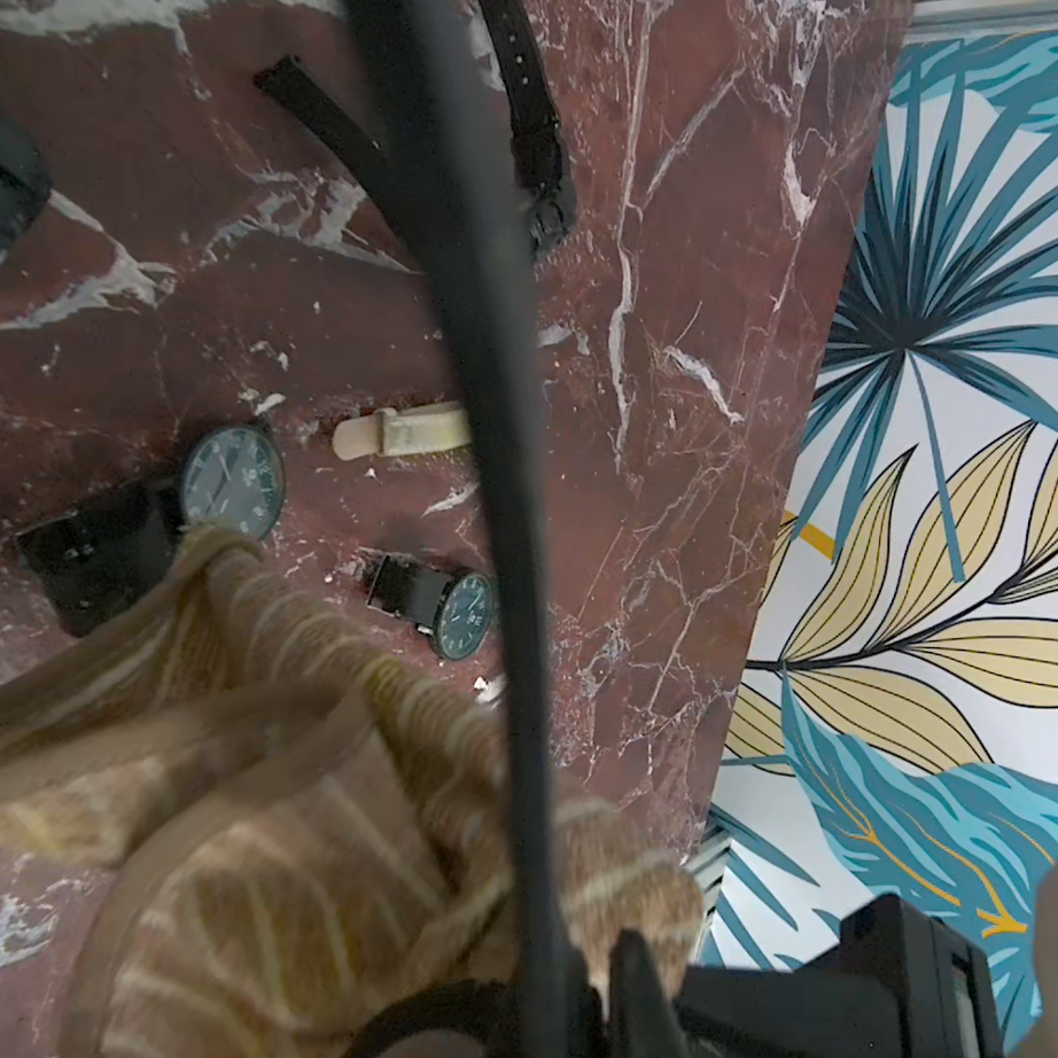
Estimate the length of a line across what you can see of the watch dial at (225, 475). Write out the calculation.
True size ≈ 3.3 cm
Edge pixels: (186, 466), (283, 489)
Size in pixels = √((283 − 186)² + (489 − 466)²) = 100 px
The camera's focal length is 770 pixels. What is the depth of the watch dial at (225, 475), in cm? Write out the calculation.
Distance from the camera = focal length × true size / size in pixels = 770 × 3.3 / 100 = 25.4 cm
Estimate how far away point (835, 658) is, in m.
0.71
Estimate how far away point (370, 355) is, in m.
0.29
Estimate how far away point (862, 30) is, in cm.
56.3
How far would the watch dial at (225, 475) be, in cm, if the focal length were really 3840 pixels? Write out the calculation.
Distance from the camera = focal length × true size / size in pixels = 3840 × 3.3 / 100 = 126.7 cm
